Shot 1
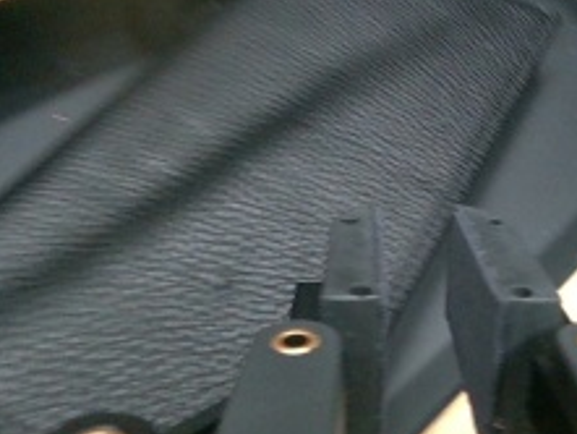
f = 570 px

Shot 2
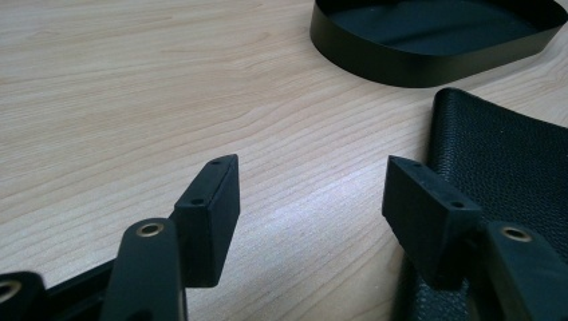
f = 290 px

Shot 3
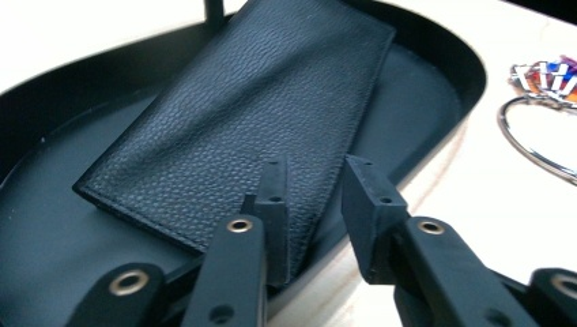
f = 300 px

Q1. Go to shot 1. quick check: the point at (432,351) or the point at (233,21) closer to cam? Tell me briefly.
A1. The point at (432,351) is in front.

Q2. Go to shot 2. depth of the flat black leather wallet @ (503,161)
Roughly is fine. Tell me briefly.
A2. The flat black leather wallet @ (503,161) sits about 170 mm away.

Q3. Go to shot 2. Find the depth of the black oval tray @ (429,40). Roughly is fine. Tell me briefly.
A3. About 299 mm from the camera.

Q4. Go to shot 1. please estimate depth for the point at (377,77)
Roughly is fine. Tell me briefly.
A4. Around 170 mm.

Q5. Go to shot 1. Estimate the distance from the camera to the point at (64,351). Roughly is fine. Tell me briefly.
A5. Depth: 131 mm.

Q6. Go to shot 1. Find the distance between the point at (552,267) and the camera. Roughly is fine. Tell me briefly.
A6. Its depth is about 151 mm.

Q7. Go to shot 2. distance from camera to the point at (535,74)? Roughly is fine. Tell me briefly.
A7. Maybe 277 mm.

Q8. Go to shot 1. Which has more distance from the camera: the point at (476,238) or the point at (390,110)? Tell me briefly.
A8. The point at (390,110).

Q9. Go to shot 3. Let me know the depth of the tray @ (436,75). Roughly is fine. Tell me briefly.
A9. Close to 232 mm.

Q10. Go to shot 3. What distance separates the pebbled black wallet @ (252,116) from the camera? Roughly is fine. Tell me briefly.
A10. Approximately 148 mm.

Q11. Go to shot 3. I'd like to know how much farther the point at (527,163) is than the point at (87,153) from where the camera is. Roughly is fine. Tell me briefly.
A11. by 30 mm

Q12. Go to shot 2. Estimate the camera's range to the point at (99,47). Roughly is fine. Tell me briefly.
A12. That's 230 mm.

